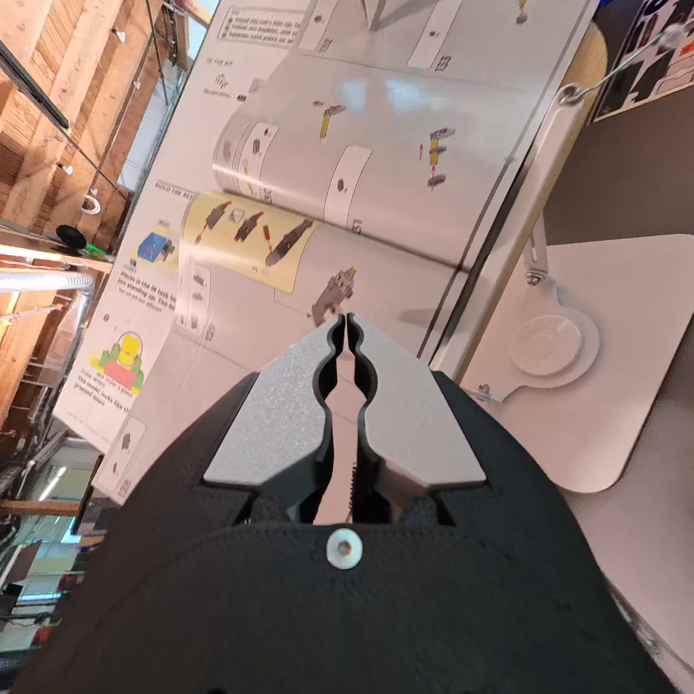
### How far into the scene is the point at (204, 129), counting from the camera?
The camera is separated from the point at (204, 129) by 243 millimeters.

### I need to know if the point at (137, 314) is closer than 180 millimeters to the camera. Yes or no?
no

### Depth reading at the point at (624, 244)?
Looking through the camera, the point at (624, 244) is about 266 millimeters away.

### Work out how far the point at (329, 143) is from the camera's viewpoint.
From the viewpoint of this photo, the point at (329, 143) is 188 millimeters away.

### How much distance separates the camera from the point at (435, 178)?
The point at (435, 178) sits 164 millimeters from the camera.

